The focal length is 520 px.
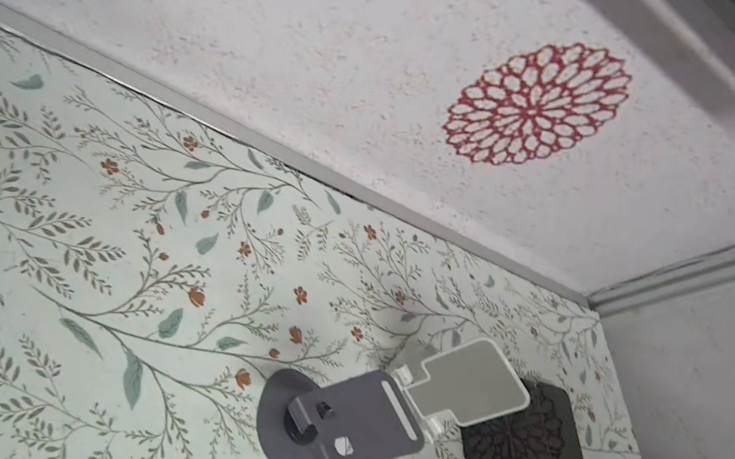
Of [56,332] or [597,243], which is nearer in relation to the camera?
[56,332]

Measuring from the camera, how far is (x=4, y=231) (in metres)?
0.31

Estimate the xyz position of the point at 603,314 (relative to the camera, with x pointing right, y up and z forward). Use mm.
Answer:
(363, -133, 997)

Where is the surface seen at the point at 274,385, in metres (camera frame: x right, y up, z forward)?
(-0.082, -0.125, 0.435)

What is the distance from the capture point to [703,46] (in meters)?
0.58

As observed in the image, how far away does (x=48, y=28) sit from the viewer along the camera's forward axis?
0.40m

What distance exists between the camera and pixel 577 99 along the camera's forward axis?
0.62 m

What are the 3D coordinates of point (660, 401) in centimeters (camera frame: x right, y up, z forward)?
(41.0, -24.1, 92.6)

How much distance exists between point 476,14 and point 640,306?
2.093ft

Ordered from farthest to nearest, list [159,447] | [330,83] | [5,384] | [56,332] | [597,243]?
[597,243] → [330,83] → [159,447] → [56,332] → [5,384]

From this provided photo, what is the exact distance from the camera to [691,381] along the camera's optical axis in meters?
0.91

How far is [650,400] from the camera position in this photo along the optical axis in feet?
3.06

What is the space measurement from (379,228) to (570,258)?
392 mm

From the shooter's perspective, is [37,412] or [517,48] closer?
[37,412]

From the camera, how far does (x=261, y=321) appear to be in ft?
1.48

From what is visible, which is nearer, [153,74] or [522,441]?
[153,74]

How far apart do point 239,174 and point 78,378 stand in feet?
0.81

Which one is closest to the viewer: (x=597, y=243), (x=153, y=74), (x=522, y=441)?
(x=153, y=74)

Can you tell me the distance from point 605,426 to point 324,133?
54.8 cm

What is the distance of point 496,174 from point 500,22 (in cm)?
22.4

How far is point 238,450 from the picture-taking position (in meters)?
0.39

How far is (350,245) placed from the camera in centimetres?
58.3

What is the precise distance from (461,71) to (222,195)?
0.872 ft
